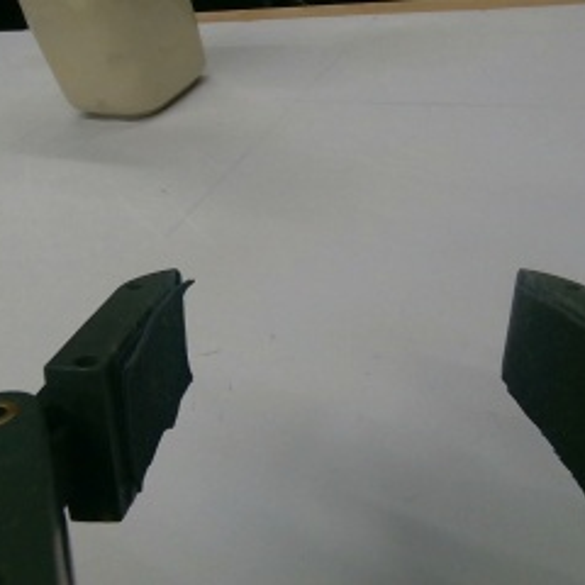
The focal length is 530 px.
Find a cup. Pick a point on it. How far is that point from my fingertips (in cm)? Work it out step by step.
Where the fingertips would meet: at (345, 323), depth: about 11.2 cm
Cup: at (118, 49), depth: about 30.5 cm
Ahead = object depth - fingertip depth = 30.5 - 11.2 = 19.3 cm
Right of the fingertips: about -11.6 cm
Down from the fingertips: about -14.7 cm
Straight-line distance = sqrt(ahead^2 + right^2 + down^2) = sqrt(19.3^2 + (-11.6)^2 + (-14.7)^2) = 26.9 cm
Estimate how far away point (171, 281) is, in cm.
9.6
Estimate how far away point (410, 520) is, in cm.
12.9
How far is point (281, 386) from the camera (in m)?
0.166
